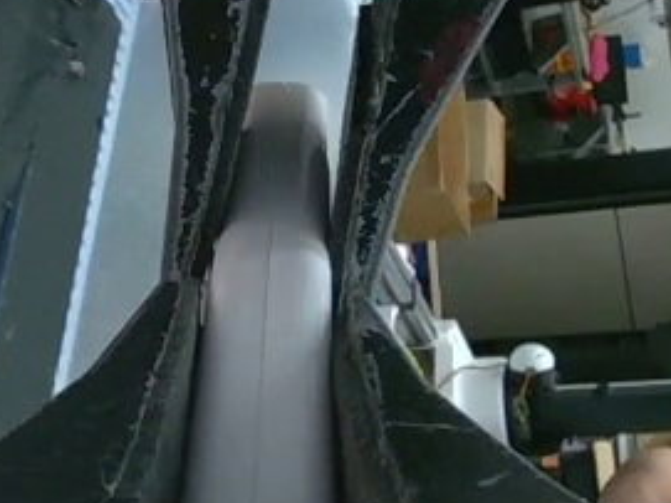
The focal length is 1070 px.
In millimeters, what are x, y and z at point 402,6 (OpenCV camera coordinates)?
(8, -30, 131)

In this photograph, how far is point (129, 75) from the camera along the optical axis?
571mm

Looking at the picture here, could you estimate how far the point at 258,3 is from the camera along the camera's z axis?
0.137m

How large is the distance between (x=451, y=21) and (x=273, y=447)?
57 millimetres

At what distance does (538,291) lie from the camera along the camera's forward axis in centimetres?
487.5

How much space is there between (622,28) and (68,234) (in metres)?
5.113

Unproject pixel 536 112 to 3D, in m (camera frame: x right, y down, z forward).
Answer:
(0.951, -0.671, 5.183)

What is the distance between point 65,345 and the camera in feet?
1.602

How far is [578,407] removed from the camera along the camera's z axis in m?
1.169

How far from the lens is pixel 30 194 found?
470mm

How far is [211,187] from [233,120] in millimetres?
10

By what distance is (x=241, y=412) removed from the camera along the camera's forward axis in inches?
4.44

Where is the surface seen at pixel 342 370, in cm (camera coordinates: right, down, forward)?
(0.1, 1.3, 11.9)

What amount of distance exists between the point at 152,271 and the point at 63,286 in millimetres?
95

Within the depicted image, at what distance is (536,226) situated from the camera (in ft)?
15.479

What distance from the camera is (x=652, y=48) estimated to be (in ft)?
16.963
